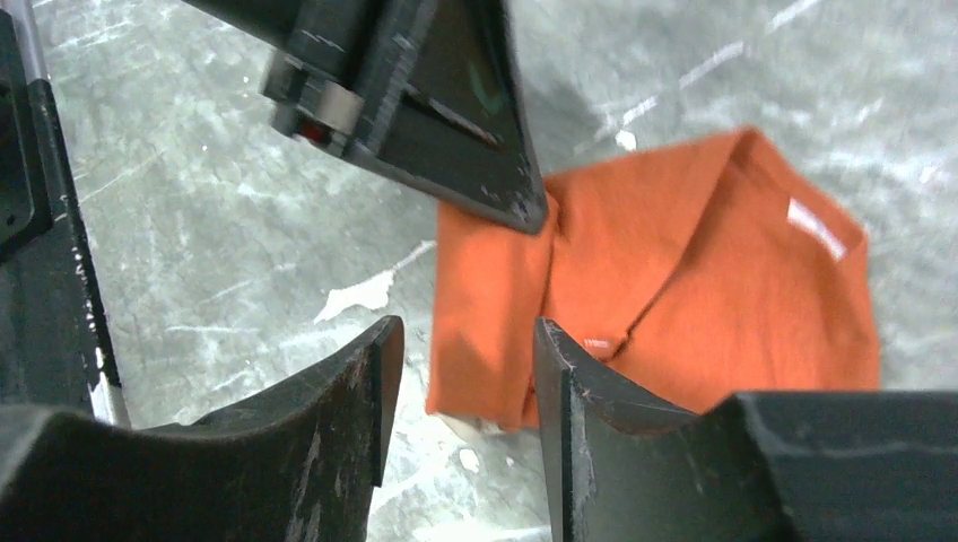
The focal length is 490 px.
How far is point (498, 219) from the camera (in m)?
0.169
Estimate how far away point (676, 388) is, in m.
0.165
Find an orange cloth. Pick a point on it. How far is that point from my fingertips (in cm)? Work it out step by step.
Where the fingertips would meet: pixel (468, 330), depth ~ 14.9 cm
Orange cloth: pixel (700, 260), depth ~ 17.5 cm
Ahead = object depth - fingertip depth = 17.5 - 14.9 = 2.6 cm
Right of the fingertips ~ 8.2 cm
Down from the fingertips ~ -2.2 cm
Straight-line distance = sqrt(ahead**2 + right**2 + down**2) = sqrt(2.6**2 + 8.2**2 + (-2.2)**2) = 8.9 cm
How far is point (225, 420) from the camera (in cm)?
7.5
